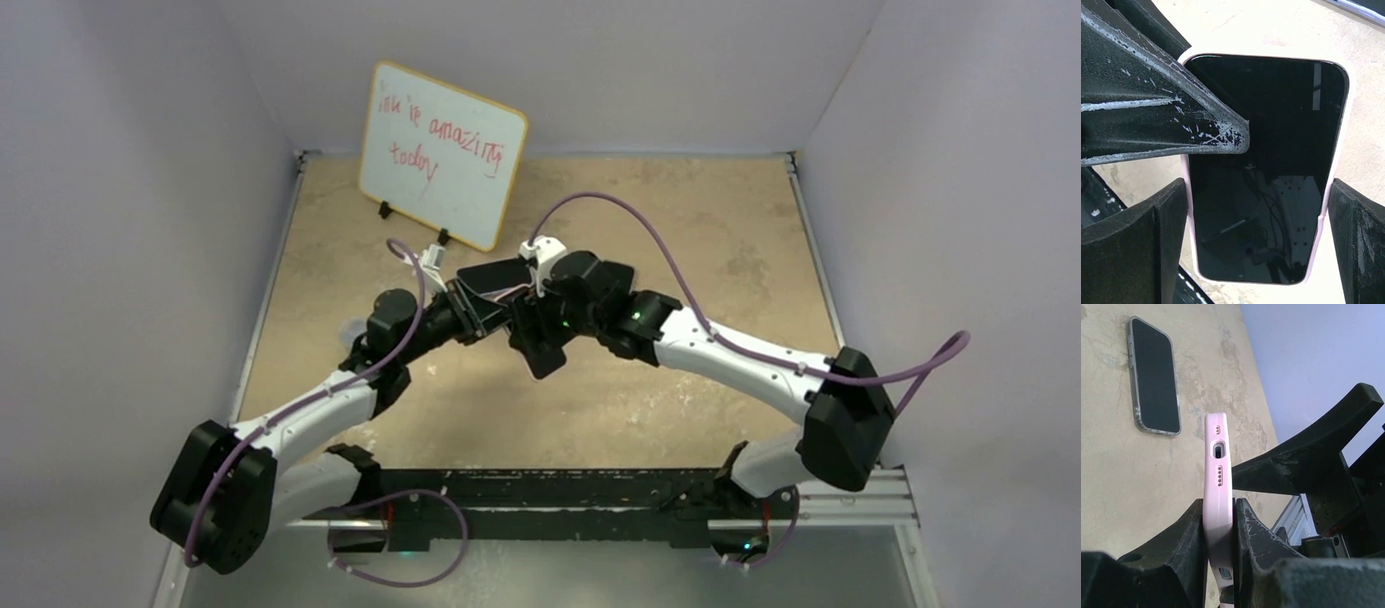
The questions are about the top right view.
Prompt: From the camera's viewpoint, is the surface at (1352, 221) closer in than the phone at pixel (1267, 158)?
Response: yep

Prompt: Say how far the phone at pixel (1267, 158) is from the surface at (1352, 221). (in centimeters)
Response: 4.6 cm

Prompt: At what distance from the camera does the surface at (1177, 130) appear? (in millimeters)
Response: 118 mm

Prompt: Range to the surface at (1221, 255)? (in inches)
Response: 6.2 in

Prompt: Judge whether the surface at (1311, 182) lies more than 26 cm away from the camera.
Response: nope

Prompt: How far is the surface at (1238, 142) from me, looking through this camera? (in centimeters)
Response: 11.7 cm

